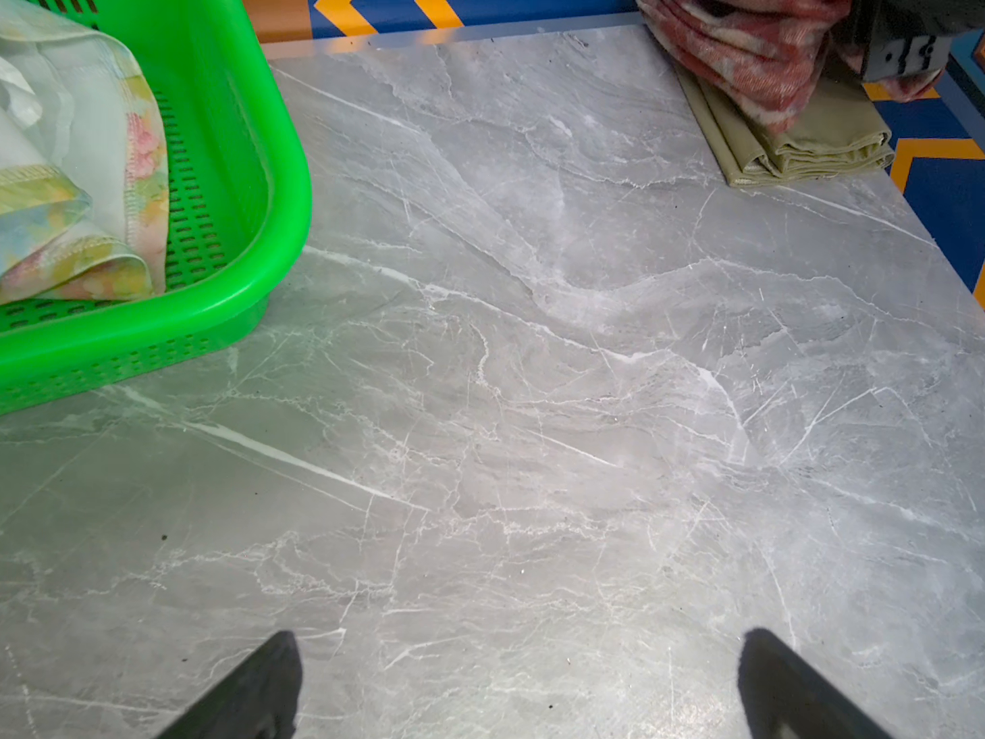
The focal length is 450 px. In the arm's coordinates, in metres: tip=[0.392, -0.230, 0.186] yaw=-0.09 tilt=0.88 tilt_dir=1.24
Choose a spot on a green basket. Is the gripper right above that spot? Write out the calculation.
Green basket: at (2, 364)
Where the gripper would land: (433, 618)
Offset right in the image ≈ -0.154 m
Offset up in the image ≈ 0.078 m
Image right, in the arm's axes = (cos(yaw), sin(yaw)) = (cos(-0.09), sin(-0.09)) = (0.996, -0.090)
Image up, in the arm's axes = (-sin(yaw), cos(yaw)) = (0.090, 0.996)
Move = offset right × image right + offset up × image up = -0.154 × (0.996, -0.090) + 0.078 × (0.090, 0.996) = (-0.146, 0.092) m
Target = tip + move = (0.392, -0.230) + (-0.146, 0.092) = (0.246, -0.138) m
Distance to move = √((-0.146)² + 0.092²) = 0.173 m
Lined up (within 0.02 m)? 0.173 ≥ 0.02, so no
